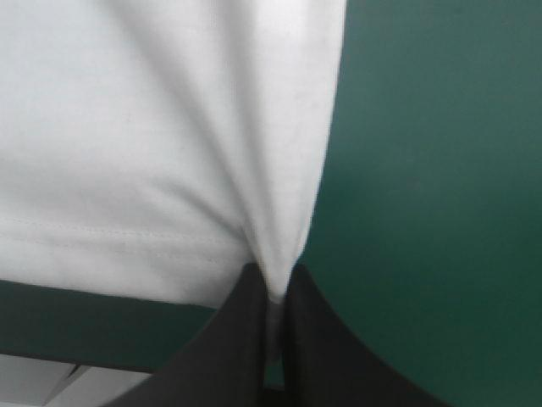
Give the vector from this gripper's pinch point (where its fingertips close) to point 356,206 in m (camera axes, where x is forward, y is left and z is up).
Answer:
(0.060, -0.036, 0.022)

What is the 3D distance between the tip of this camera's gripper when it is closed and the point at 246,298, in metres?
0.028

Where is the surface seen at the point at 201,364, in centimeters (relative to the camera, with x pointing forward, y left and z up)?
(7.1, 1.2, -3.0)

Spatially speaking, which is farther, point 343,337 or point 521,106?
point 521,106

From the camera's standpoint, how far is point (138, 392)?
0.062m

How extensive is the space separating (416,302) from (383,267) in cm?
2.4

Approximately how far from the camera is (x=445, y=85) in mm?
175

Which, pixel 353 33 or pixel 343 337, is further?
pixel 353 33

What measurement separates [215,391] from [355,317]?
144 millimetres

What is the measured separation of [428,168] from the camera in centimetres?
18.1

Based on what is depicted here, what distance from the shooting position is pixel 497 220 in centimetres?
18.6

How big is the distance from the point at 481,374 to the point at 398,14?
6.71 inches

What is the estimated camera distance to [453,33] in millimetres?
170

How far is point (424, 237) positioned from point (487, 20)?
0.305 ft

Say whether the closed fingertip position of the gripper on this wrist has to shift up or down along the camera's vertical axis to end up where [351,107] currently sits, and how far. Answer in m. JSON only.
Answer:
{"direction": "up", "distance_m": 0.064}

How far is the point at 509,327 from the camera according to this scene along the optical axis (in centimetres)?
19.8

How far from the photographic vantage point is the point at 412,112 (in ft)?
0.578

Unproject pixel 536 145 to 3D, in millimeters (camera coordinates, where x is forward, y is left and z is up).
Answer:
(180, -114, 16)

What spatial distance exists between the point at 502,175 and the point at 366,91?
7.0cm

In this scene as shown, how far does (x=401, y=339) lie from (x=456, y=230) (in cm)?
5.7

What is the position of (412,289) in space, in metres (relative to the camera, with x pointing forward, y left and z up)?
(0.191, -0.065, -0.048)

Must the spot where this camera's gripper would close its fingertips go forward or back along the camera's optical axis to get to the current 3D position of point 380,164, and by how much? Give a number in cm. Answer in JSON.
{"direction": "forward", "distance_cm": 5.7}

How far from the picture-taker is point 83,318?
18.4 cm

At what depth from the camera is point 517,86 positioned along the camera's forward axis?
0.176 meters
